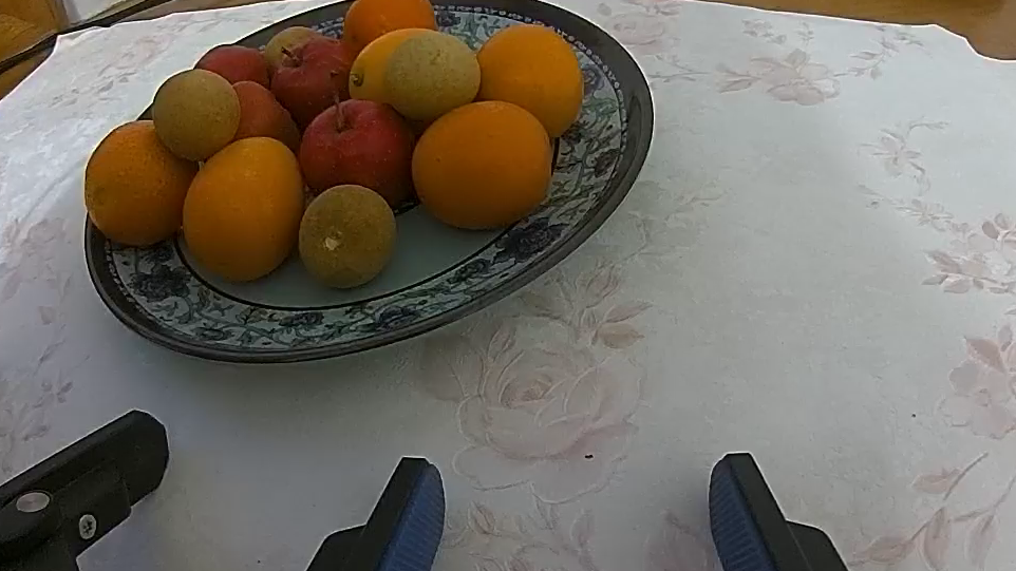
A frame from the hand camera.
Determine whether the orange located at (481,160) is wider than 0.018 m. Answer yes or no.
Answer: yes
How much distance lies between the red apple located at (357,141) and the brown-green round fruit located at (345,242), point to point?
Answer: 0.028 m
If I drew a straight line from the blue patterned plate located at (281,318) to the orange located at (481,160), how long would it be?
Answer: 0.060 m
